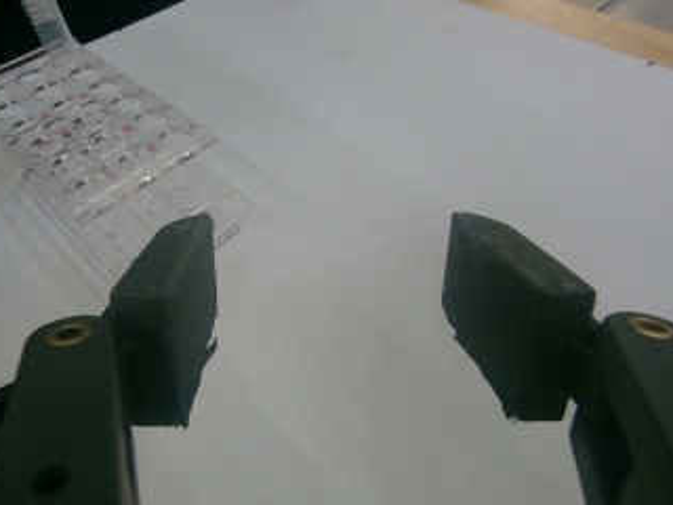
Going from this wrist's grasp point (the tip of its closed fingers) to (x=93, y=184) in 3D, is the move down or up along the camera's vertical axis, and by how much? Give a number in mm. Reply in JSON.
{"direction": "up", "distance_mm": 38}

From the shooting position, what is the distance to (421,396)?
21.5cm

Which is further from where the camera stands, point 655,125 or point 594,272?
point 655,125

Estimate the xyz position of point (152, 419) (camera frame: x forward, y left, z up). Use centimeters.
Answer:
(7.5, 3.1, -2.9)

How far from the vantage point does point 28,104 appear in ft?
0.798

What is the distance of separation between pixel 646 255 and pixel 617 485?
0.238m

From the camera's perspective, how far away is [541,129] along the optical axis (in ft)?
1.086

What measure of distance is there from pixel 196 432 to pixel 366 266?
0.123 metres

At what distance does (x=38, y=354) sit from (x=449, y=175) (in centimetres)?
27.5

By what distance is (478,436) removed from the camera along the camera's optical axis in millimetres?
204

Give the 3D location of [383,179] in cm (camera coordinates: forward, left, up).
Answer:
(30.2, -3.0, 4.7)

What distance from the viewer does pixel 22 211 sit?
0.938ft

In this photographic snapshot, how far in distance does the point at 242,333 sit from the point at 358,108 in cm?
20.1

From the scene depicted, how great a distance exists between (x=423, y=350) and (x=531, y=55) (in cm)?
28.8

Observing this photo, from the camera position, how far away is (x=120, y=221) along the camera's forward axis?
0.864 ft

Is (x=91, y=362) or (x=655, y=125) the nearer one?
(x=91, y=362)

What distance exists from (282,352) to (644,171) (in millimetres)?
254

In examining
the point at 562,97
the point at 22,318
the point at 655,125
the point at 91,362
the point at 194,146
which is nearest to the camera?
the point at 91,362

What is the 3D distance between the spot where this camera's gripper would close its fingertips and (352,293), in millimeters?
138

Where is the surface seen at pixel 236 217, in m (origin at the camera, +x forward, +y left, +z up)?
(0.283, 0.063, 0.022)

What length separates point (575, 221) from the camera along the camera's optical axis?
0.912 feet

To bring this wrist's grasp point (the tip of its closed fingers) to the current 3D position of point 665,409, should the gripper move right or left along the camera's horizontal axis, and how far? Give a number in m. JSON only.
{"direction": "right", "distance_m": 0.040}

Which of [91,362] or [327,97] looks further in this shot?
[327,97]

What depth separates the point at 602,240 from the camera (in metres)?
0.269

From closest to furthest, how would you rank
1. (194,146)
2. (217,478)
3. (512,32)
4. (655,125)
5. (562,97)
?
(217,478)
(194,146)
(655,125)
(562,97)
(512,32)

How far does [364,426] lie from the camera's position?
0.207 metres

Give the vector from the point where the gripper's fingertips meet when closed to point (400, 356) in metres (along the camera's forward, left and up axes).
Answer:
(0.114, -0.032, -0.044)
